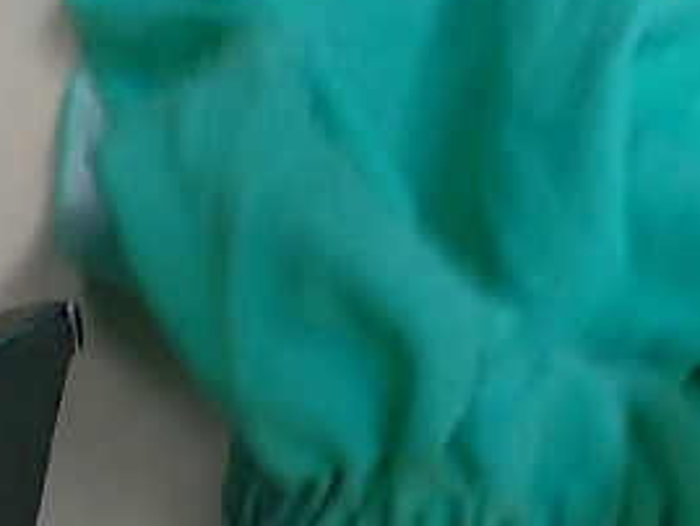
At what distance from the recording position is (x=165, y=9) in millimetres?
162

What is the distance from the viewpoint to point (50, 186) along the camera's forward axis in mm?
161

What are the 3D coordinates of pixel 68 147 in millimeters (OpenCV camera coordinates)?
(-43, -18, 156)

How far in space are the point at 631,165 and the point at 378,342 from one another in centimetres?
6.7

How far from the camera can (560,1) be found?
0.166 m

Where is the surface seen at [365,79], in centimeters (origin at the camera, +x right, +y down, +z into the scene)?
(0.3, -3.0, 16.4)

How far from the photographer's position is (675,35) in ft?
0.570

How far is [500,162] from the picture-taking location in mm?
151

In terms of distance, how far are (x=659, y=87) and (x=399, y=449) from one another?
0.299ft

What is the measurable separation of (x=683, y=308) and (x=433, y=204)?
0.128 feet

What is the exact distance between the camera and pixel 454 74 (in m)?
0.166

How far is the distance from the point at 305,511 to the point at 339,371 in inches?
0.61

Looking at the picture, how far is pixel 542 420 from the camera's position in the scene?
0.112 metres

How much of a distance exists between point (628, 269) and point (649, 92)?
0.120ft

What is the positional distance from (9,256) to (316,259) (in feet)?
0.208

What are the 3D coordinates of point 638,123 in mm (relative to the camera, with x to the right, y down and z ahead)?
(46, -22, 161)

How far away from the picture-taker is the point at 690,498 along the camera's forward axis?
0.363 feet

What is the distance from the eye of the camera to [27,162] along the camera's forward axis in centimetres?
16.4
